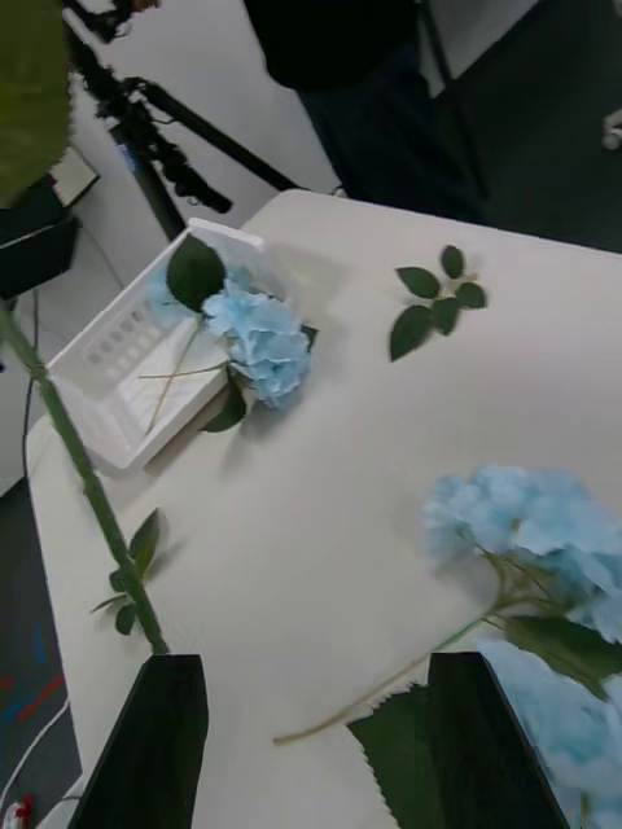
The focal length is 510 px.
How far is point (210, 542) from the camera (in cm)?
56.3
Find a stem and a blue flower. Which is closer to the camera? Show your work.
Stem: at (336, 718), depth ≈ 38.7 cm
Blue flower: at (264, 341), depth ≈ 59.8 cm
Depths: 38.7 < 59.8
Closer: stem
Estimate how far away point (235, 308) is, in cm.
61.7
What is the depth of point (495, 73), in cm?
240.5
